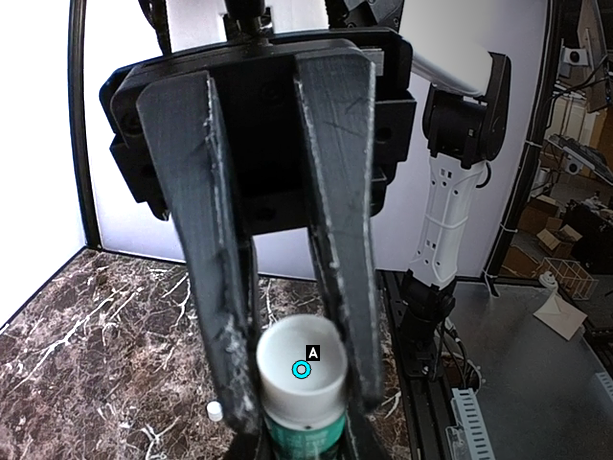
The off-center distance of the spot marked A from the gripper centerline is 0.002 metres left.
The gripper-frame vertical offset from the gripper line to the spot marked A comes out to 0.042 metres up.
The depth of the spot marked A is 0.055 metres.
